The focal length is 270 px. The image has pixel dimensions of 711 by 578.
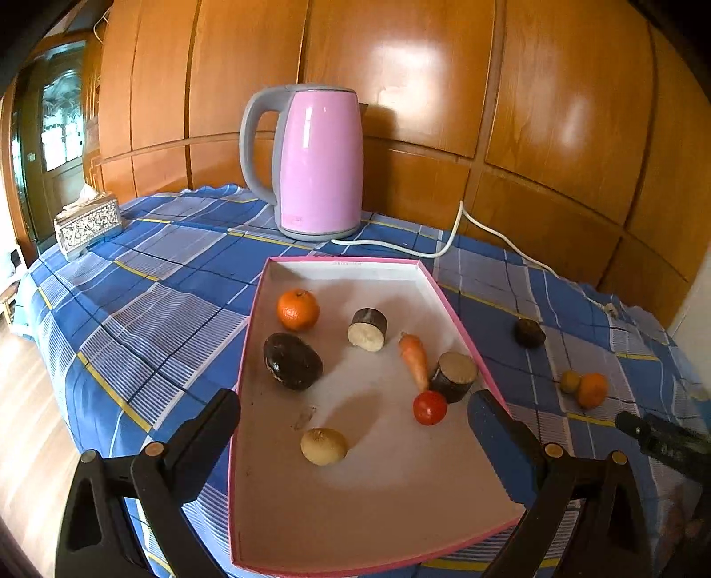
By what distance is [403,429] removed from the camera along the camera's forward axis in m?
0.186

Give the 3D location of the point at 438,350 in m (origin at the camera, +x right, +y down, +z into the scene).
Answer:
(0.082, 0.039, 0.253)

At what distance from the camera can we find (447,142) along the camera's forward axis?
427 mm

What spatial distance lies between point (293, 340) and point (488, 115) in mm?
514

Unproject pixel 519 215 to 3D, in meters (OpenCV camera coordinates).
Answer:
(0.337, -0.190, 0.454)

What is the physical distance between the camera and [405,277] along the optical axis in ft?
1.104

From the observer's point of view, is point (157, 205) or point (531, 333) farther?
point (157, 205)

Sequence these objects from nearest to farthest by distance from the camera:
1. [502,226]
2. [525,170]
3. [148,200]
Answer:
[525,170] < [502,226] < [148,200]

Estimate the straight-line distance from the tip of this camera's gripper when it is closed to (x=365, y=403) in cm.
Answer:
8.1

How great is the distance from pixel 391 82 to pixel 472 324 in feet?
1.526

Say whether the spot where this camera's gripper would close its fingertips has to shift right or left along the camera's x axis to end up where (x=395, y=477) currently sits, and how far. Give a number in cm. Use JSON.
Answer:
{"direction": "right", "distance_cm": 2.9}

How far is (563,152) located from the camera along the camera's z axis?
1.122ft

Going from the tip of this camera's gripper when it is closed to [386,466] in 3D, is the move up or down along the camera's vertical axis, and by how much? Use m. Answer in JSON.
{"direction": "down", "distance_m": 0.071}

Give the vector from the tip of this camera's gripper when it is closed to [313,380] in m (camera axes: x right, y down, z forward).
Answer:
(-0.030, 0.019, 0.069)

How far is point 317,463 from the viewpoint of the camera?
149 mm

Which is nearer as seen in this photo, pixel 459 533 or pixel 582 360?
pixel 459 533

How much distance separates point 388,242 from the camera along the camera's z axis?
0.411 meters

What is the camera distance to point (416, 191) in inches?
19.87

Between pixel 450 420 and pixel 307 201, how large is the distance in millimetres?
337

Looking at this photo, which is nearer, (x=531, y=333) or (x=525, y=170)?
(x=531, y=333)

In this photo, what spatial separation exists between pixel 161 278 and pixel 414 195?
0.477 meters

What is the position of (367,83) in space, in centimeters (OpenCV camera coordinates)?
(2.8, -44.3, 39.9)

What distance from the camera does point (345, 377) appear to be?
22.0cm

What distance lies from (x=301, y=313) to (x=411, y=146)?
0.422 m

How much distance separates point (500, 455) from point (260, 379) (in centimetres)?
18.4

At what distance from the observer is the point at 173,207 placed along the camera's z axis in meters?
0.544

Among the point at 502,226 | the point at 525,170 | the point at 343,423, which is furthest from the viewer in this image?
the point at 502,226
